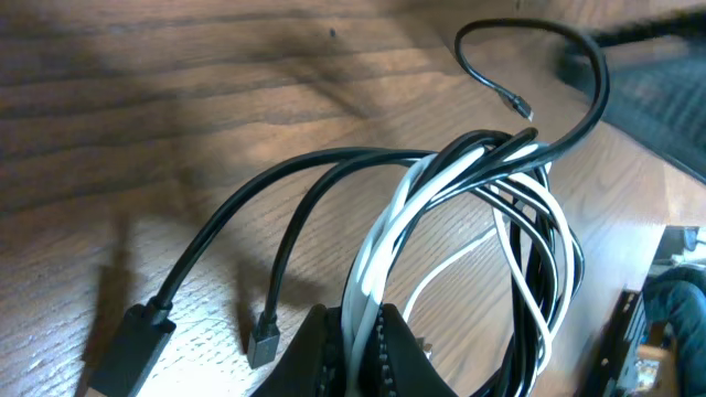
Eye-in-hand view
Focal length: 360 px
What's the camera's distance to the small black plug @ <263, 343>?
Options: 0.08 m | 0.15 m
0.15 m
0.03 m of clearance, enough for the small black plug @ <263, 343>?
Options: Yes | No
Yes
wondering how long the small black plug @ <263, 343> is
A rough figure will do.
0.02 m
